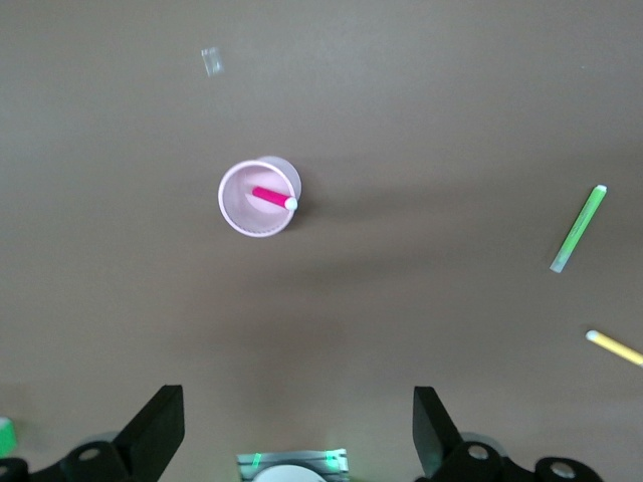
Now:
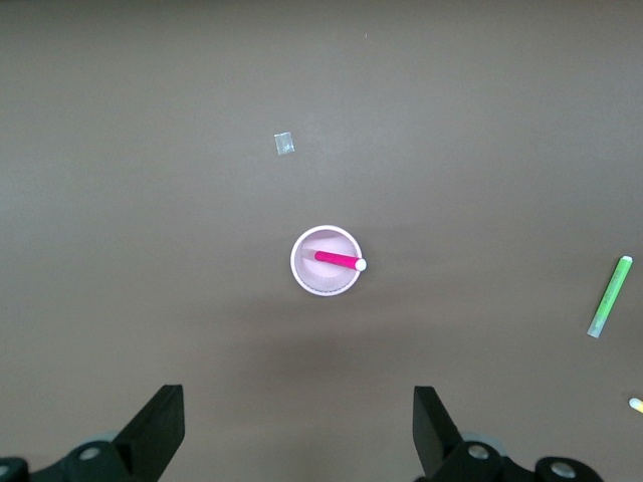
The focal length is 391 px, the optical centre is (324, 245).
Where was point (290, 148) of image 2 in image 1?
[221, 67]
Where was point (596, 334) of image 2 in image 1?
[559, 269]
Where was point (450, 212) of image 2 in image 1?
[405, 138]
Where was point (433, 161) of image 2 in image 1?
[385, 78]
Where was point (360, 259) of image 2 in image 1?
[291, 197]
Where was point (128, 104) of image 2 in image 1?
[27, 17]
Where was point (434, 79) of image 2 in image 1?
out of view
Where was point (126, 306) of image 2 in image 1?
[69, 247]
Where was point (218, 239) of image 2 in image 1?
[153, 175]
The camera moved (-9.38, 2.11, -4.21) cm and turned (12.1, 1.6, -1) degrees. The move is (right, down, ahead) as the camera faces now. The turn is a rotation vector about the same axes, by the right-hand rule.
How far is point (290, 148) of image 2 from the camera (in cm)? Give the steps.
Match in image 1: (221, 67)
Lens distortion: small
Corrected for the turn = (221, 67) rotated by (-12.1, -1.6, 1) degrees = (219, 157)
Disparity in x = 219 − 290 = -71 px
Pixels from centre = 219 − 324 = -105 px
Depth = (focal length × move right − pixels from centre × move ahead) / disparity = (391 × (-9.38) − (-105) × (-4.21)) / (-71) = (-3667.58 − 442.05) / (-71) = -4109.63 / (-71) = 57.9 cm
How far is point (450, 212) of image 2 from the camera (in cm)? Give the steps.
Match in image 1: (405, 138)
Lens distortion: small
Corrected for the turn = (405, 138) rotated by (-12.1, -1.6, 1) degrees = (392, 225)
Disparity in x = 392 − 450 = -58 px
Pixels from centre = 392 − 324 = 68 px
Depth = (focal length × move right − pixels from centre × move ahead) / disparity = (391 × (-9.38) − 68 × (-4.21)) / (-58) = (-3667.58 − (-286.28)) / (-58) = -3381.3 / (-58) = 58.3 cm
